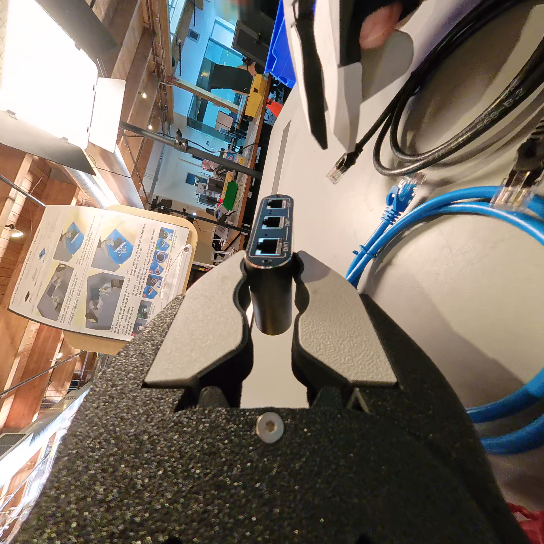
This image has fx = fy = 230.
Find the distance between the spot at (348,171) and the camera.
0.260m
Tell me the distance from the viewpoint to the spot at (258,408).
0.053m
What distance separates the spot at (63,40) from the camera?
0.474m
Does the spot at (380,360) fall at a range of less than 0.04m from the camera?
no
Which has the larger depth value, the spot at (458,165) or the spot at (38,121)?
the spot at (38,121)
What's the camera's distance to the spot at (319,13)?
0.142m
